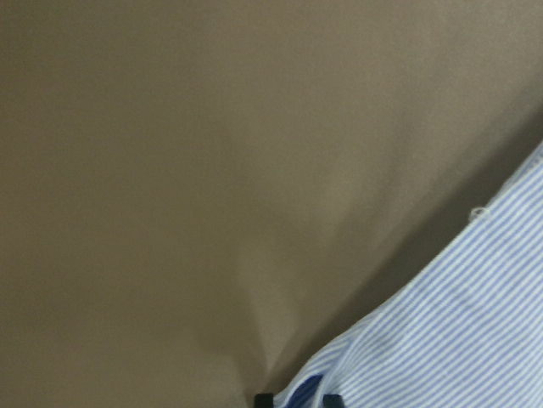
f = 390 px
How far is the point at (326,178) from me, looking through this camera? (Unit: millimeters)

Roughly 150 mm from the viewpoint.

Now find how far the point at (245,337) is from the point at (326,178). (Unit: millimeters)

Approximately 69 mm.

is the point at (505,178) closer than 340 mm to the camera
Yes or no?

yes

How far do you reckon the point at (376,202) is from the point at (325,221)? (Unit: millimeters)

Close to 21 mm.

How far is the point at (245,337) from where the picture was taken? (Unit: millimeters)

Estimated at 154 mm.

